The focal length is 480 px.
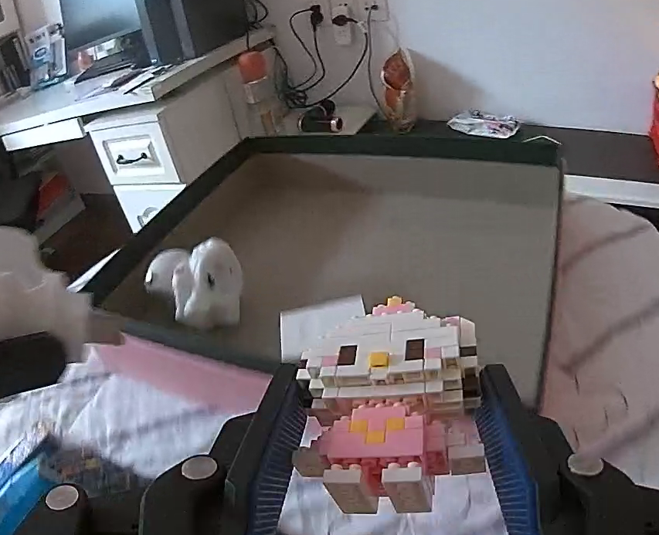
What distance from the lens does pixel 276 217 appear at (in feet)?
1.321

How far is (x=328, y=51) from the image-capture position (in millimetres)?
1288

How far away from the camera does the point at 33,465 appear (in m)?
0.228

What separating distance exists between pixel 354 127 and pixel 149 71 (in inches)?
22.95

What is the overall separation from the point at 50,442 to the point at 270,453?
9.73 inches

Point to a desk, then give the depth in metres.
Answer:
[112, 116], 1.072 metres

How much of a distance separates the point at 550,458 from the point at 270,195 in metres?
0.384

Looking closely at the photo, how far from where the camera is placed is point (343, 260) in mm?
338

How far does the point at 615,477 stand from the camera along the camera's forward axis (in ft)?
0.217

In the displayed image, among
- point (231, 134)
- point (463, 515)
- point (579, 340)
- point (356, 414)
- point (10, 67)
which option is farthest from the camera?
point (10, 67)

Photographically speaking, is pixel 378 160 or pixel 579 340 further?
pixel 378 160

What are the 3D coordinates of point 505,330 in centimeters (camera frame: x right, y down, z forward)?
(10.0, 3.7, 25.7)

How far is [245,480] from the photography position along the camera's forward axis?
0.077 m

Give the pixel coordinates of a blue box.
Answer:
[9,495]

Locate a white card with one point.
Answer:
(321, 327)

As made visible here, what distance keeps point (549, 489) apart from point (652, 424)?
0.172 meters

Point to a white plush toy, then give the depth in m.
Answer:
(201, 281), 0.280 m

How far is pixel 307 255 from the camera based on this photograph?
0.352 metres

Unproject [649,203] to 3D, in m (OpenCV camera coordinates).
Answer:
(0.652, -0.131, 0.813)

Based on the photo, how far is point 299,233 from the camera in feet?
1.238

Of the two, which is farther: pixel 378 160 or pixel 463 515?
pixel 378 160
